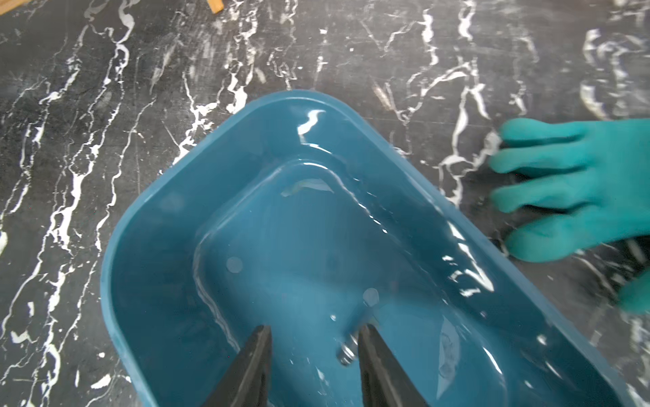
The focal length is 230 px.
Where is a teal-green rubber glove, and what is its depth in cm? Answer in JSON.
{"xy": [569, 190], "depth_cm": 15.4}
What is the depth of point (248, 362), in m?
0.071
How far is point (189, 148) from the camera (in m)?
0.207
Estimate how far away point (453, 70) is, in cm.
20.3
